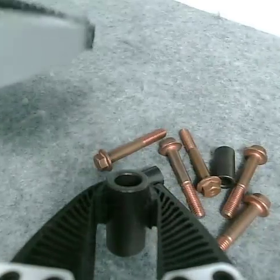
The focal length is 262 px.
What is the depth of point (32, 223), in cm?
19.4
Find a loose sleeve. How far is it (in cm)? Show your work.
Position in the image: (223, 164)
Endpoints: (222, 146), (222, 187)
Size in pixels = 187 − 146 = 41 px
True size ≈ 3.6 cm
Distance from the camera = focal length × true size / size in pixels = 262 × 3.6 / 41 = 23.0 cm
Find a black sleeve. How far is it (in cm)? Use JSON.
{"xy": [127, 224], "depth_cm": 11.7}
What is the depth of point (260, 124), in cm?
27.0
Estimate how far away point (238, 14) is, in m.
0.413
